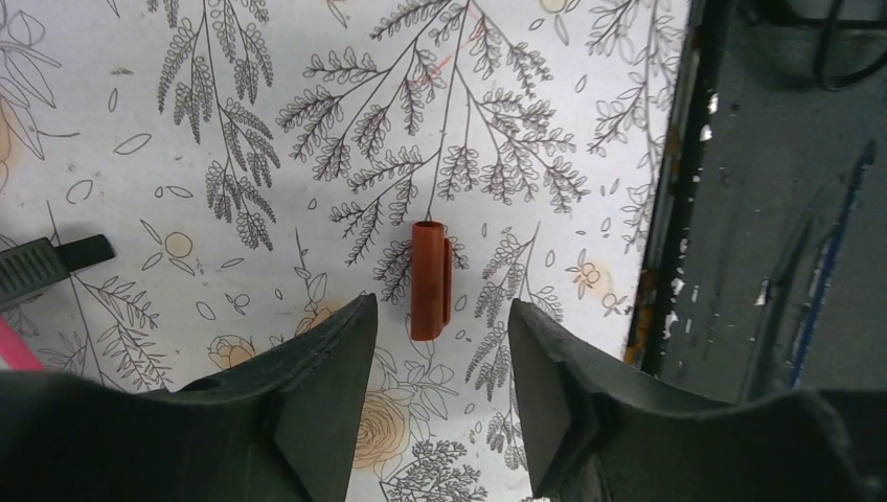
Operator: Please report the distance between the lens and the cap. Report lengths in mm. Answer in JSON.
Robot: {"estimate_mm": 156}
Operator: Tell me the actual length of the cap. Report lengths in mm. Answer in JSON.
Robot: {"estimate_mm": 44}
